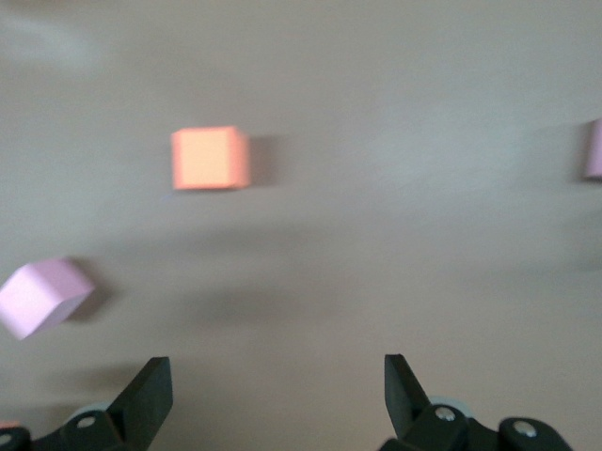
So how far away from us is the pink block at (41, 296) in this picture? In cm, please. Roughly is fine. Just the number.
41
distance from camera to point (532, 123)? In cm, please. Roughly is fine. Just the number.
40
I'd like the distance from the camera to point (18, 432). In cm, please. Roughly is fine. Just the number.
10
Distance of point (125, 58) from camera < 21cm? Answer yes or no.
No
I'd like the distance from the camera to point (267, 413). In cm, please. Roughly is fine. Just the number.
46
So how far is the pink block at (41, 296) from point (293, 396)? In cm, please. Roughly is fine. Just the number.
32
